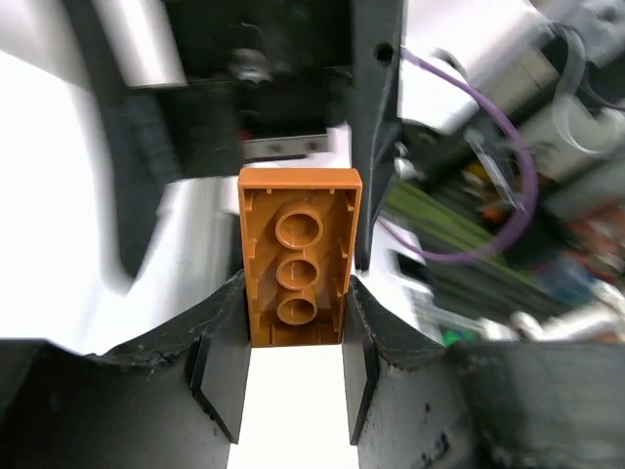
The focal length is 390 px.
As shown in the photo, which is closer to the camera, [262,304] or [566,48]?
[262,304]

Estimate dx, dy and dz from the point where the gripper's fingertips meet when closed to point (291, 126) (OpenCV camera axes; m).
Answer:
(-0.005, -0.076, 0.055)

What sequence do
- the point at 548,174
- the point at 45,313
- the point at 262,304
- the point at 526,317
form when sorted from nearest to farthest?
the point at 262,304, the point at 45,313, the point at 526,317, the point at 548,174

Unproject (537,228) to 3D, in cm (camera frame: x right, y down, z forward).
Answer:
(232.3, -10.3, 393.0)

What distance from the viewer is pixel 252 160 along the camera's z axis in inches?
8.25

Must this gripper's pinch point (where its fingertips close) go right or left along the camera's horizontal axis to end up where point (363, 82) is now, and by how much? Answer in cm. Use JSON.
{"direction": "right", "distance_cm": 2.5}

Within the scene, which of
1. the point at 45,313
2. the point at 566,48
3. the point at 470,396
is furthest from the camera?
the point at 566,48

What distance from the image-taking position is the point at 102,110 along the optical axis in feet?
0.489

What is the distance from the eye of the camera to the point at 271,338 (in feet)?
0.437

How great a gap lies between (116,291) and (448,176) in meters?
3.634

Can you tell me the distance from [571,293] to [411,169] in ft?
14.915

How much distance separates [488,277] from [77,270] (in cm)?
373.3

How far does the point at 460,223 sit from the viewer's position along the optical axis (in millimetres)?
3834

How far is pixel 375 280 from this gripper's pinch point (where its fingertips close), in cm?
76.5

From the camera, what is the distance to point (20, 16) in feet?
1.972

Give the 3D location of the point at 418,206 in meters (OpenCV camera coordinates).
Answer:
(0.933, -0.277, 3.382)

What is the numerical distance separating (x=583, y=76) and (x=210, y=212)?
678mm

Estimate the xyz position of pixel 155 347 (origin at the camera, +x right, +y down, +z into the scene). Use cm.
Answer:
(-3.1, 2.1, 7.5)

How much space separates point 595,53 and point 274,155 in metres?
0.704

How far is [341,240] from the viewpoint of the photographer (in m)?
0.116

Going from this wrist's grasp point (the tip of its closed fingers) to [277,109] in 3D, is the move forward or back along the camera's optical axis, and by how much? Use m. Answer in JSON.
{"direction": "forward", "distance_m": 0.047}

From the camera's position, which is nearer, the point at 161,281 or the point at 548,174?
the point at 161,281

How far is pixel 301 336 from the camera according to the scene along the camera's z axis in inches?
5.30

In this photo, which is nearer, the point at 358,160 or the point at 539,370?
the point at 539,370

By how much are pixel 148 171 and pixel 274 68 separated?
0.246ft

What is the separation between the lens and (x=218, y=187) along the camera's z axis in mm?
753

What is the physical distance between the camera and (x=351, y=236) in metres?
0.109
